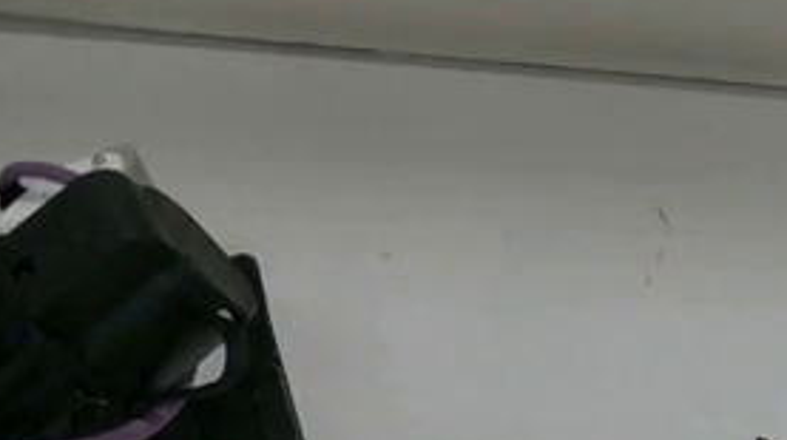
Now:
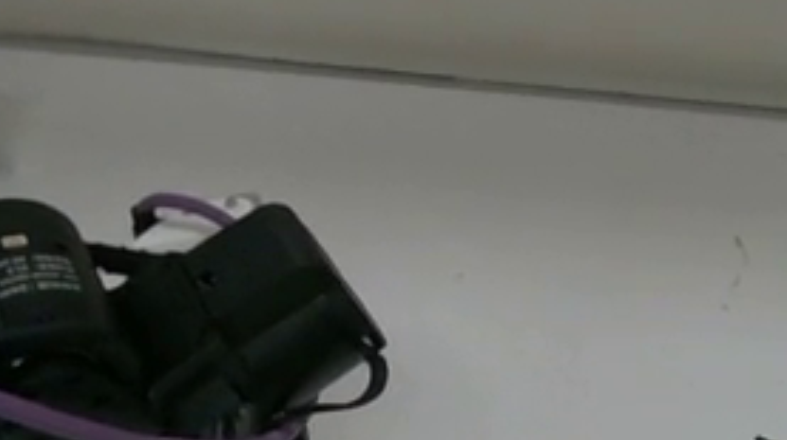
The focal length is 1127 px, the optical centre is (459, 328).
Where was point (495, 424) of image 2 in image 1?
[427, 403]
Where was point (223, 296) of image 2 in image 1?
moved
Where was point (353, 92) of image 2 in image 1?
[274, 67]
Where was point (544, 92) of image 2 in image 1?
[466, 65]
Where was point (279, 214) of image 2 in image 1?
moved
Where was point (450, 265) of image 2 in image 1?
[377, 244]
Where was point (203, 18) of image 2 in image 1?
out of view
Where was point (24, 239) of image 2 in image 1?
moved
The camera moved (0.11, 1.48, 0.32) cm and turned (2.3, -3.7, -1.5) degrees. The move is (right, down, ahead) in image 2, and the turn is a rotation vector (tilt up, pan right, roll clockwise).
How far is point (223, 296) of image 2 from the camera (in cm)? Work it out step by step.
Same point in image 1: it moved, so can't triangulate
Depth ≈ 39.9 cm
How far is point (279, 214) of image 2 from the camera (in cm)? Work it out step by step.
Same point in image 1: it moved, so can't triangulate
Depth ≈ 41.2 cm
